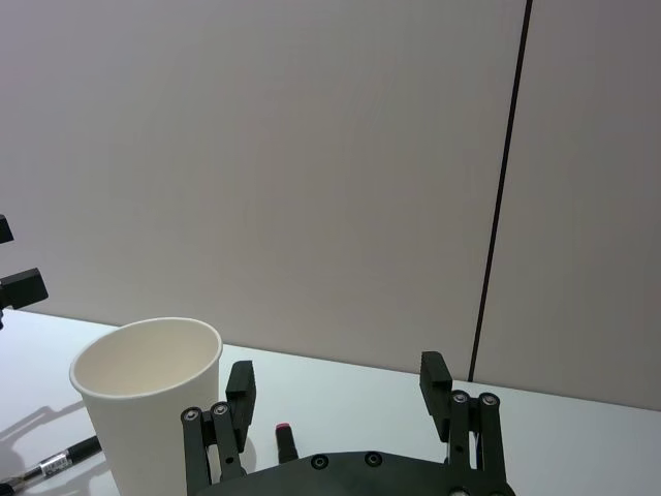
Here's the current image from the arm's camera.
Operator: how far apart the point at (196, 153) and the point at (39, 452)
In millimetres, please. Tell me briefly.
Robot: The point at (196, 153) and the point at (39, 452) are 295 millimetres apart.
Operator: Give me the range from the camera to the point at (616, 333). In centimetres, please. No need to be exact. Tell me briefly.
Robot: In this image, the depth of the point at (616, 333) is roughly 36 centimetres.
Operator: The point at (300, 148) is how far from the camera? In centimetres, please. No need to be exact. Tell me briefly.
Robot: The range from the camera to the point at (300, 148) is 37 centimetres.
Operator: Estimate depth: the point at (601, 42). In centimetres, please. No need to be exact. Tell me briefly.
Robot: The z-distance from the camera to the point at (601, 42) is 28 centimetres.
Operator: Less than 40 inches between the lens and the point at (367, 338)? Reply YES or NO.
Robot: YES
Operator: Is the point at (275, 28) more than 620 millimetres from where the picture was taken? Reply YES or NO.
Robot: NO
